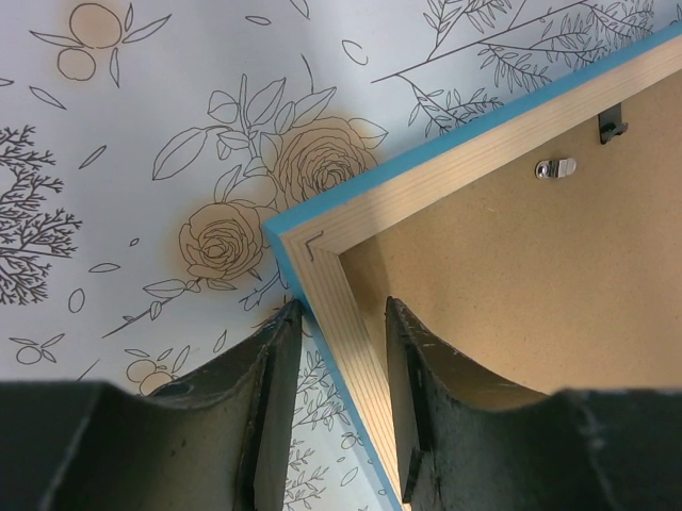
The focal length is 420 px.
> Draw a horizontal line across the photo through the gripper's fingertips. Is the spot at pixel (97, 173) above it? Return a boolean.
true
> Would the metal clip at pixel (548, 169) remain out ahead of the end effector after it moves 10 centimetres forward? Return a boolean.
false
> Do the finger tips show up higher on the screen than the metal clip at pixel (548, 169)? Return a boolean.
false
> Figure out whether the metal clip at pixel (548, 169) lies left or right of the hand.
right
